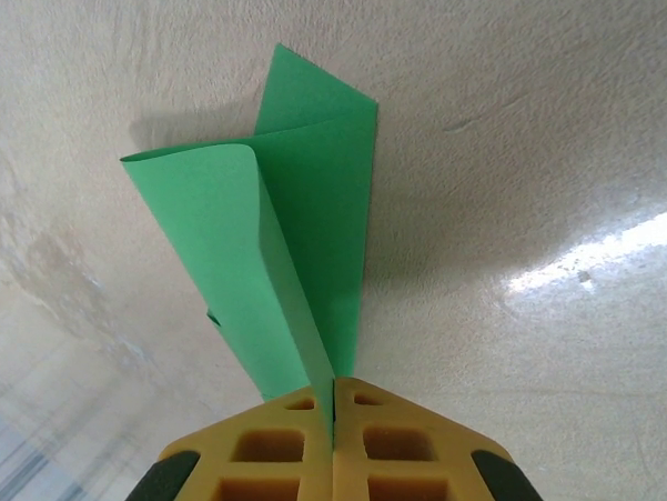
Operator: Which one is less deep in the scene, the point at x=241, y=211 or the point at x=648, y=287?
Robot: point at x=648, y=287
Operator: How much distance separates the camera from the point at x=610, y=478 (inches)? Just the number.
Robot: 4.5
Operator: Not the pixel distance, the real one: how far is the point at x=648, y=287 from the point at x=638, y=233 (inches)? Just the number.
Robot: 0.5
Operator: Find the real distance, not the image one, between the point at x=544, y=49 and the point at x=241, y=211. [inches] Just the number.
Robot: 3.0
Operator: distance camera the point at x=258, y=422
[inches] Just the number.
Robot: 2.9
